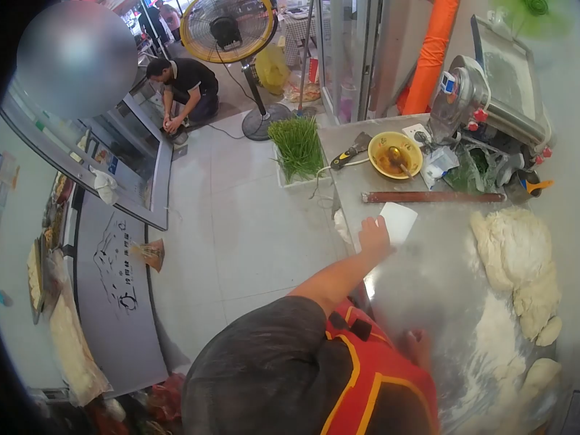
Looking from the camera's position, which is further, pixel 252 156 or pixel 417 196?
pixel 252 156

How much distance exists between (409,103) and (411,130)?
15.94 inches

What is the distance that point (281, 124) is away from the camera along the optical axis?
1.399m

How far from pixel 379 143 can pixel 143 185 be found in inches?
72.30

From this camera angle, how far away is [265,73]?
5.639 ft

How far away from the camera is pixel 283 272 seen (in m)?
1.411

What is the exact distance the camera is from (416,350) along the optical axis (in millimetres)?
402

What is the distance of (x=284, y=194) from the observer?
5.007 ft

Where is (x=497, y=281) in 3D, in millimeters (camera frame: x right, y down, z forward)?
(608, 194, 422)

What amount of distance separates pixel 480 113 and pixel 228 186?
5.423ft

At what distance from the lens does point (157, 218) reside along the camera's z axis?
1.512 m

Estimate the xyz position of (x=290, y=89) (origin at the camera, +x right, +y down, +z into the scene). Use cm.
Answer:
(-3.3, -117.0, 181.0)

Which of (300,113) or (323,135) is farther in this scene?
(300,113)

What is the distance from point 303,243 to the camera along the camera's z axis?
4.611 feet

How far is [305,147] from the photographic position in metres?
1.524

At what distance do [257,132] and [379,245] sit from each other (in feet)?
5.102

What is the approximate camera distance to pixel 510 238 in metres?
0.407

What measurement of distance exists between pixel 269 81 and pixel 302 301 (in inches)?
82.66

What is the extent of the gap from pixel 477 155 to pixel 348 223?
55.1cm

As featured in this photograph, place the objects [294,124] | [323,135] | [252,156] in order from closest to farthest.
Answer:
1. [323,135]
2. [294,124]
3. [252,156]

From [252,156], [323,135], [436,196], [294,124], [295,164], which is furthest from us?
[252,156]

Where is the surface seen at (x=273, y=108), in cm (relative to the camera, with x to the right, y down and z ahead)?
(-17.7, -96.4, 182.1)
